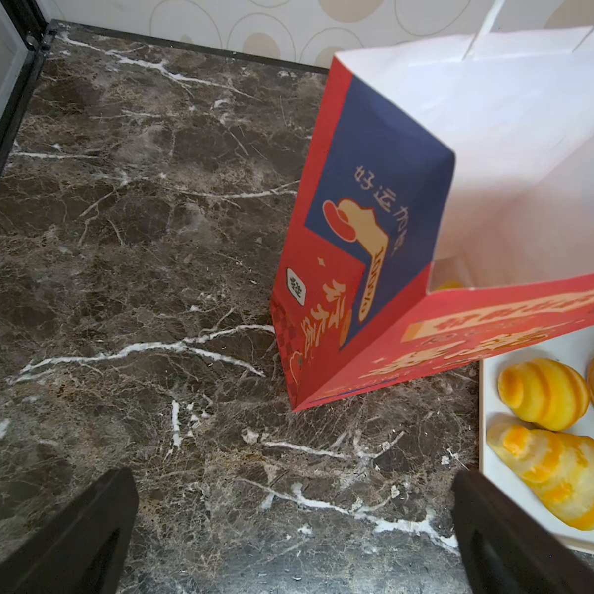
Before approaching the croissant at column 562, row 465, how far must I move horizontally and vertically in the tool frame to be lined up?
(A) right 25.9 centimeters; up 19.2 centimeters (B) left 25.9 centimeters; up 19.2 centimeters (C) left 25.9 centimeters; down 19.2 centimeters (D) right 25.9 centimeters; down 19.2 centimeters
D
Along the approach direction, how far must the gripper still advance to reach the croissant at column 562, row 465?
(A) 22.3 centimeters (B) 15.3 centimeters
B
